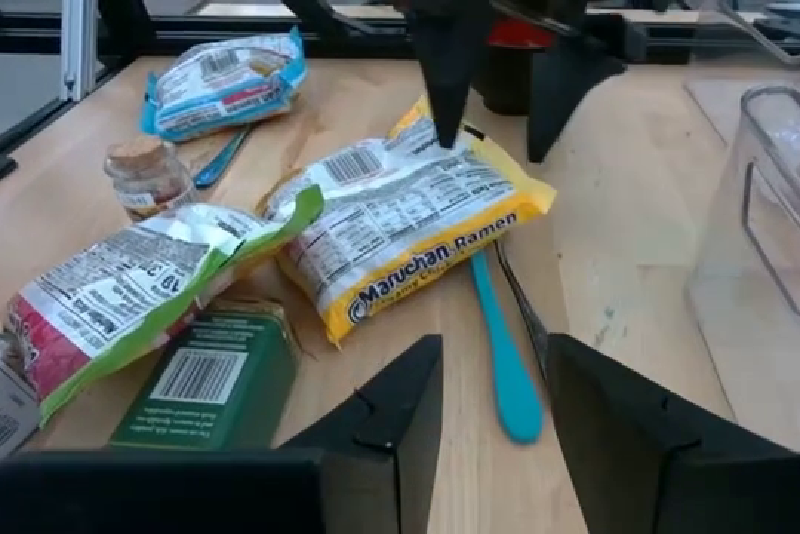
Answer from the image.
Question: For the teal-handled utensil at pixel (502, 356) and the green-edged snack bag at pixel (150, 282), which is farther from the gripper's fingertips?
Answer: green-edged snack bag

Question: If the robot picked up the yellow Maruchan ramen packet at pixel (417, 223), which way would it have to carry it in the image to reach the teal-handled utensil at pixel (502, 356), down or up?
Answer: down

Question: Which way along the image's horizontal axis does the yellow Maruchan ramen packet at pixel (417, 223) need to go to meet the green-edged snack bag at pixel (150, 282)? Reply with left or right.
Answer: left

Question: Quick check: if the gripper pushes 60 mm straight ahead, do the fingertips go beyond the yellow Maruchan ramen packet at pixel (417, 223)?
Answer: no

